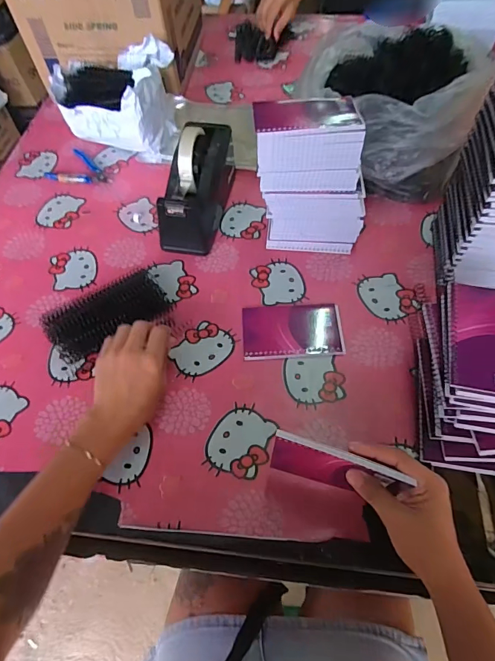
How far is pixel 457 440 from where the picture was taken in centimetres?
42.7

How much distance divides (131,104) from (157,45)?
16.0 centimetres

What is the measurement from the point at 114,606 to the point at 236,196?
3.869ft

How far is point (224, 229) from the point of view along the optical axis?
668 mm

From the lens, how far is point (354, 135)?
20.20 inches

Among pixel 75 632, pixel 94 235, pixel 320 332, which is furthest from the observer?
pixel 75 632

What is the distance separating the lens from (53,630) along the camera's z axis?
110.1 centimetres

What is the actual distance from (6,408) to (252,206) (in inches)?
18.89

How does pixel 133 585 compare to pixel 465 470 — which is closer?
pixel 465 470

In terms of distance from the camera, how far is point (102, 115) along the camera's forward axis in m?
0.73

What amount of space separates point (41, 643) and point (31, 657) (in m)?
0.04

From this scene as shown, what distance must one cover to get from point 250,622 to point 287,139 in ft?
2.04

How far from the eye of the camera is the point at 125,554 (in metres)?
0.42

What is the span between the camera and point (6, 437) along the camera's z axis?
0.49 meters

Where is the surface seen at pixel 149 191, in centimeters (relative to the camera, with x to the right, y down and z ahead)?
(-17.0, -23.9, 72.1)

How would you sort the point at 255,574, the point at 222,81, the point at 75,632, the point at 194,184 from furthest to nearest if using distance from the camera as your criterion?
the point at 75,632 → the point at 222,81 → the point at 194,184 → the point at 255,574

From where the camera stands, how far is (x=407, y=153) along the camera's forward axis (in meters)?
0.63

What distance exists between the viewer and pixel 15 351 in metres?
0.56

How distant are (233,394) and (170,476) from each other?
4.84 inches

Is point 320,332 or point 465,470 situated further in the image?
point 320,332

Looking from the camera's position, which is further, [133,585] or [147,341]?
[133,585]

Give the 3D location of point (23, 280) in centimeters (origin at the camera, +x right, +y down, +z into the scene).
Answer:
(-34.6, -7.6, 63.3)

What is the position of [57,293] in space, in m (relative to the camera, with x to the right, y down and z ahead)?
(-0.285, -0.054, 0.614)
